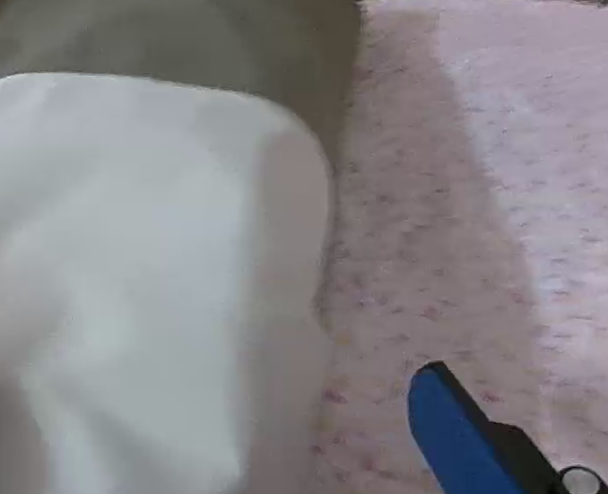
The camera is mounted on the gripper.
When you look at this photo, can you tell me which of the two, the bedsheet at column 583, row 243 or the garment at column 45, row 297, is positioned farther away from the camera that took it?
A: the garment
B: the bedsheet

B

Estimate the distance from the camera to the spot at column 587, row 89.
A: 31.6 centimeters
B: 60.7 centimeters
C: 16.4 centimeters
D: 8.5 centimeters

A

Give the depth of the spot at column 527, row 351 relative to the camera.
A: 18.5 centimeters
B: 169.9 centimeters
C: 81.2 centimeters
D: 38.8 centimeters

A

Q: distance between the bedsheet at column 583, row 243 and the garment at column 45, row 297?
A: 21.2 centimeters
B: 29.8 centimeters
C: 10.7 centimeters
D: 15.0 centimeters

A

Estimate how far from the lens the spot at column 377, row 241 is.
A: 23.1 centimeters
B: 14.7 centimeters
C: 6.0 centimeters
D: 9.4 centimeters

A

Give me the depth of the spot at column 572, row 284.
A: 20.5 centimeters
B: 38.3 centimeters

A

